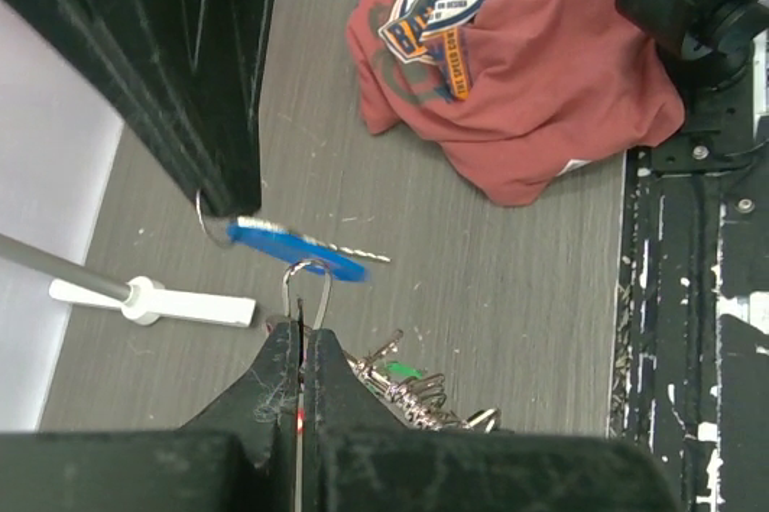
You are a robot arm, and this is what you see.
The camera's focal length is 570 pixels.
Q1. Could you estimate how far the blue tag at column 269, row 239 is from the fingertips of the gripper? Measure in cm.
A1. 2.7 cm

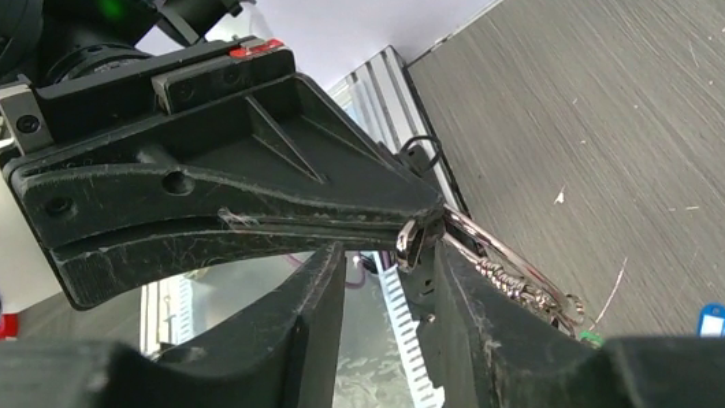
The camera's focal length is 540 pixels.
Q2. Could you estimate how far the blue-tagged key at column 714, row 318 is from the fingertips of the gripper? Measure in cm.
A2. 41.8 cm

